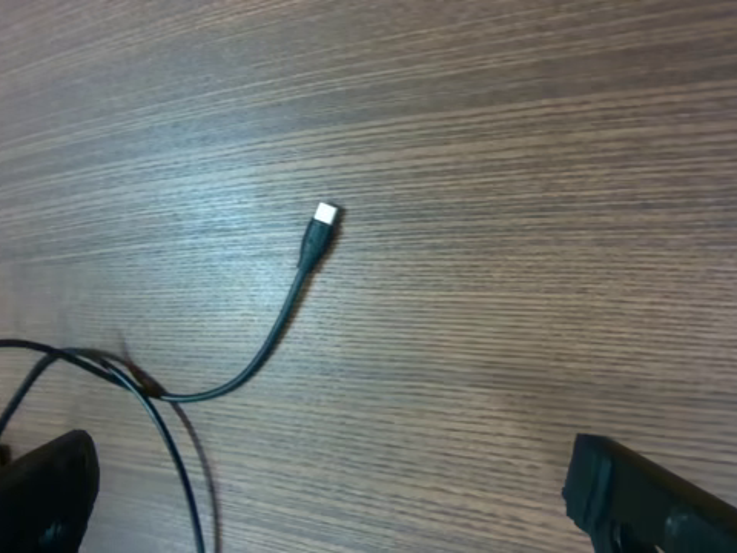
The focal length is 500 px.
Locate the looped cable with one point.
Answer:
(312,245)

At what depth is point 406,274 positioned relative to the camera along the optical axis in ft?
0.624

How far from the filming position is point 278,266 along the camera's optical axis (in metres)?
0.209

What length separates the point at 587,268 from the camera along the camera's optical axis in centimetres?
16.9

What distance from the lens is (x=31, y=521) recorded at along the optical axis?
0.073 metres

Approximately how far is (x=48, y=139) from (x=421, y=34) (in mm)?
207

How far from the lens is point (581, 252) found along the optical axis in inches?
6.68

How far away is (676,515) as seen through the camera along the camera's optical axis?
0.234 feet

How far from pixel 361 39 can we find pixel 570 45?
7.8cm

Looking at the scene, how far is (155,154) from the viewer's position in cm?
23.3

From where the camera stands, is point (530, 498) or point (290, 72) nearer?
point (530, 498)

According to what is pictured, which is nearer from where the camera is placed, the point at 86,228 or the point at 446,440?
the point at 446,440

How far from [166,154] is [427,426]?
0.169 m

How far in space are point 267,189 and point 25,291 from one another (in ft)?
0.534

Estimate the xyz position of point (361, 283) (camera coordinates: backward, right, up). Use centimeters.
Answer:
(-19.6, -0.3, -0.3)

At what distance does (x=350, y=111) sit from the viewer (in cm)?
19.9

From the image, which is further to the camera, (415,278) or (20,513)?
(415,278)

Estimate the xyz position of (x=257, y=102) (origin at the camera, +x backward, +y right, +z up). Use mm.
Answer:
(-214, -49, 76)
